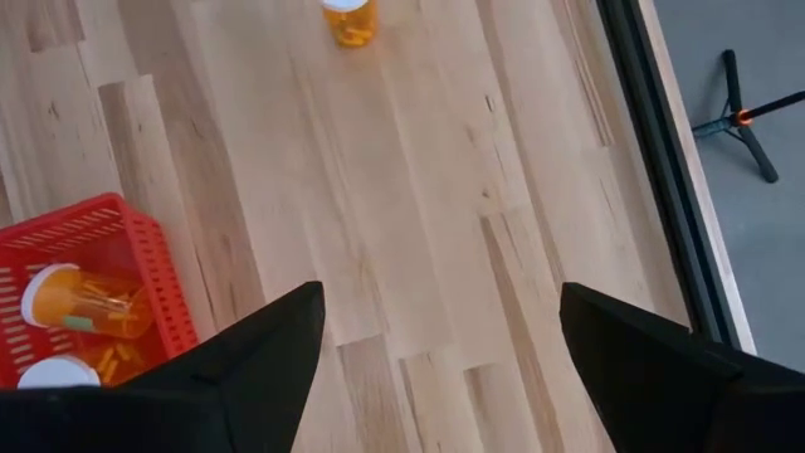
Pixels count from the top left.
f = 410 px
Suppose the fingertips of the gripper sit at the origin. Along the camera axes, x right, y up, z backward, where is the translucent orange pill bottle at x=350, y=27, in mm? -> (-53, 165, -189)
